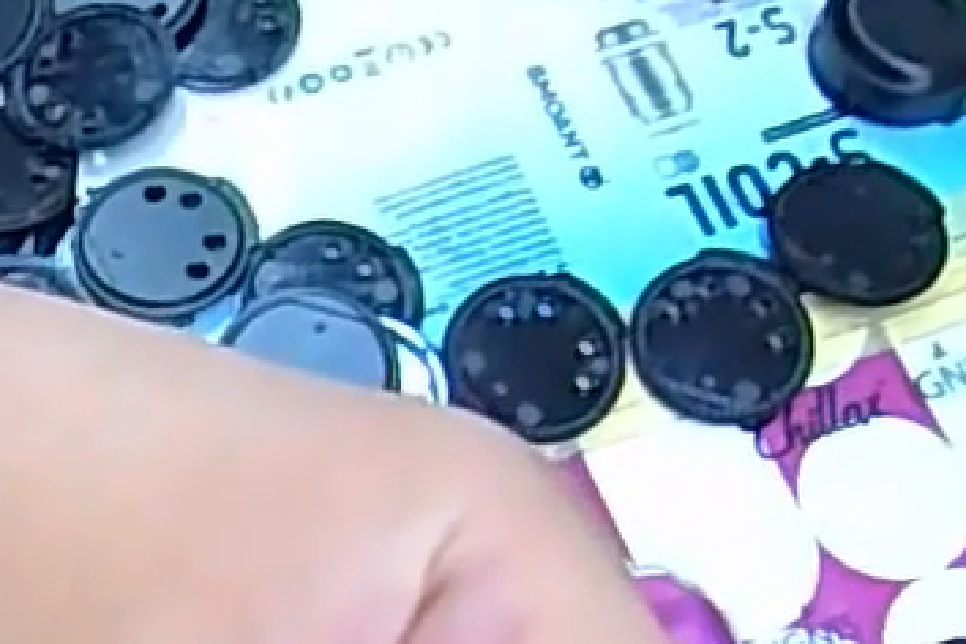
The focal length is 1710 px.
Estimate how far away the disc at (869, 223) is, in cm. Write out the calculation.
Endpoints: (767, 232), (948, 232)
True size ≈ 3.1 cm
Apparent size = 948 - 767 = 181 px
Depth = focal length · true size / apparent size = 1710 · 3.1 / 181 = 29.3 cm
